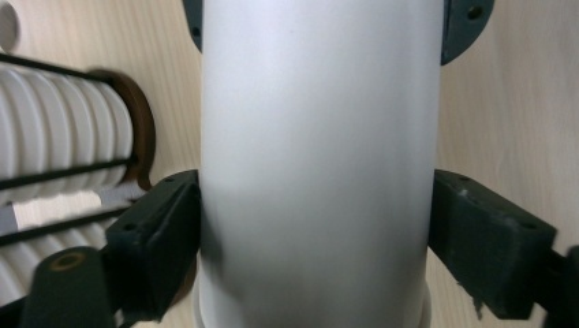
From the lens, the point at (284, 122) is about 6cm away.
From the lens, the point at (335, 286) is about 6cm away.
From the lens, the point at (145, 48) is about 22cm away.
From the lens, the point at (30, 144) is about 17cm away.
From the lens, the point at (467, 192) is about 7cm away.
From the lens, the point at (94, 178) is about 21cm away.
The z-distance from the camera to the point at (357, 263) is 6cm.
